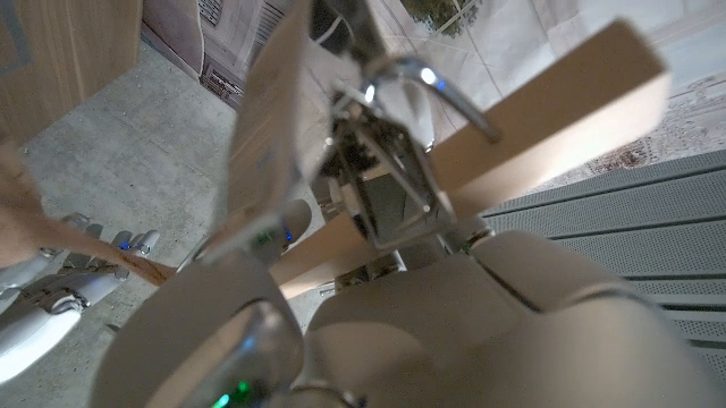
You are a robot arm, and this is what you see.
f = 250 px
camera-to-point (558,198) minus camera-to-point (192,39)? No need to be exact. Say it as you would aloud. Six hundred ninety-one millimetres
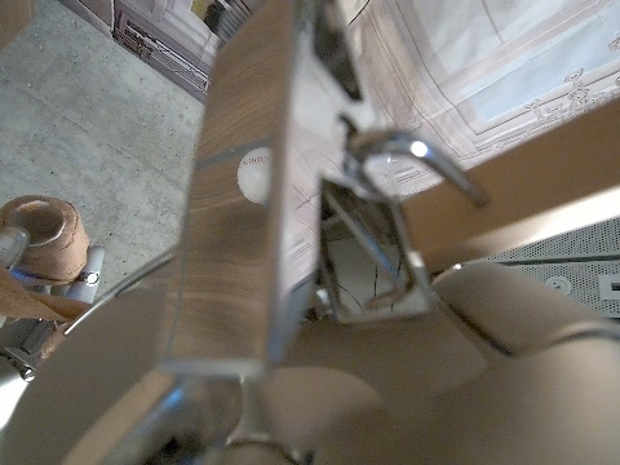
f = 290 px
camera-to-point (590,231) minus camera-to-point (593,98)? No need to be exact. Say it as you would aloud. Six hundred fourteen millimetres
